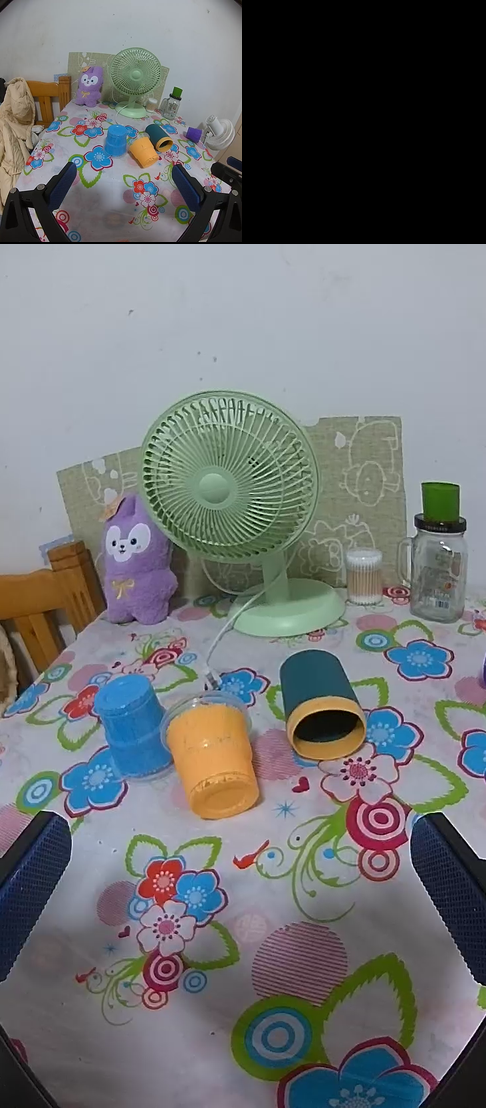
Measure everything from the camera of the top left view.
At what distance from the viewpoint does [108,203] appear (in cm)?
19.9

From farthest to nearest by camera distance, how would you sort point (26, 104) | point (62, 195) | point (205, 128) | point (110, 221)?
1. point (205, 128)
2. point (26, 104)
3. point (110, 221)
4. point (62, 195)

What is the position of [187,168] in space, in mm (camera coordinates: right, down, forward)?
(226, 157, 315)

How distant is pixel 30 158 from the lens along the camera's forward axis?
0.245 meters

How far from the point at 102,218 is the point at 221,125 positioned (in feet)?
3.082

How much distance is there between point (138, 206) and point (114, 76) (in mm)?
456

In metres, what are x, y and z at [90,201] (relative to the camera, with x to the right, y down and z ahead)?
(-0.068, 0.172, 0.197)

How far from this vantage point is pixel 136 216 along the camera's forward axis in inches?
6.99

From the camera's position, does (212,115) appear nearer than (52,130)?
No

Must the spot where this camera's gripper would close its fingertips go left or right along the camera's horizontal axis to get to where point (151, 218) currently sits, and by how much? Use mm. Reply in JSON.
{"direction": "right", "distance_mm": 64}

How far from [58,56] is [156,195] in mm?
790

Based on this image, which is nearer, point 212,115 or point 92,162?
point 92,162

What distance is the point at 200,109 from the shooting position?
0.755 meters

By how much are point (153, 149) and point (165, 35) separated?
25.14 inches

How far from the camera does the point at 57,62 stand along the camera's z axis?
0.542m

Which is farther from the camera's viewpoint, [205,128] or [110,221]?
[205,128]

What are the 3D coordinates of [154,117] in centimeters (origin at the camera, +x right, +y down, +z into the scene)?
(17.9, -1.8, 60.4)

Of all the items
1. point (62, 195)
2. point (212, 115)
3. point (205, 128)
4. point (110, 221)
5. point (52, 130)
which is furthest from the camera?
point (205, 128)

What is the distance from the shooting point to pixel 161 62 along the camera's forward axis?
0.589 meters

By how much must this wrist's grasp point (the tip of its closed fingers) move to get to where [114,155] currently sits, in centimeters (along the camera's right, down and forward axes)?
(-2.2, 5.4, 19.0)

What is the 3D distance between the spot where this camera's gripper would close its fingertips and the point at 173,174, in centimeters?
5.9

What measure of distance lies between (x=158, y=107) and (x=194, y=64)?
402 mm

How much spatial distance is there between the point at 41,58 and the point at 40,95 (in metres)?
0.242

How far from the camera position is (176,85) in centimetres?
66.1

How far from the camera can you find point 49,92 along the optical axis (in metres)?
0.589

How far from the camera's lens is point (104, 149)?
0.331 metres

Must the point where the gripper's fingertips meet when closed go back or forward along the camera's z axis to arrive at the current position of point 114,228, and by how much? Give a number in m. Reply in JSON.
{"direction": "forward", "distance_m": 0.023}
